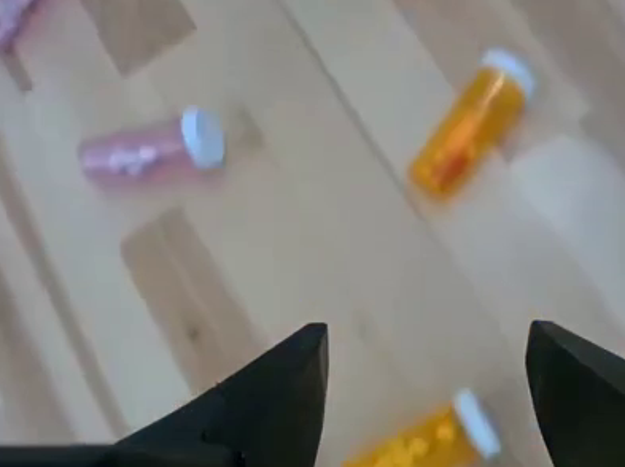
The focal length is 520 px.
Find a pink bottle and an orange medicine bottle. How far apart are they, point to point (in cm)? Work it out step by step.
Pink bottle: at (164, 151), depth: about 24.8 cm
Orange medicine bottle: at (479, 121), depth: about 22.0 cm
Difference in the image plane: about 14.7 cm
Depth difference = 24.8 - 22.0 = 2.8 cm
Distance = sqrt(difference in the image plane^2 + depth difference^2) = sqrt(14.7^2 + 2.8^2) = 15.0 cm
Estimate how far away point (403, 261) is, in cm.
22.8
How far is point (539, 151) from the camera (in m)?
0.22
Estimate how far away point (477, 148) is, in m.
0.22
